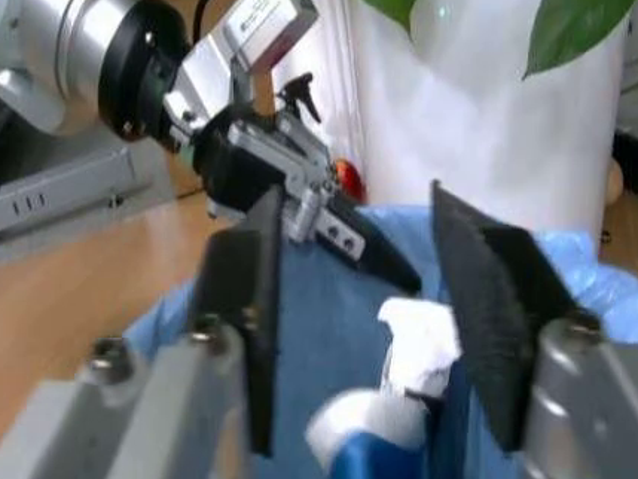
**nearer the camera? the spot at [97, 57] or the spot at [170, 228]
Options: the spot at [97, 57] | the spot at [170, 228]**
the spot at [97, 57]

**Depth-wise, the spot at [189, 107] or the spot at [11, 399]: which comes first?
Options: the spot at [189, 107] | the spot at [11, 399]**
the spot at [189, 107]

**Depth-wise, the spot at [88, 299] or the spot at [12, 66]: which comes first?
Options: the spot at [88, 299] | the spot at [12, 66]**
the spot at [12, 66]

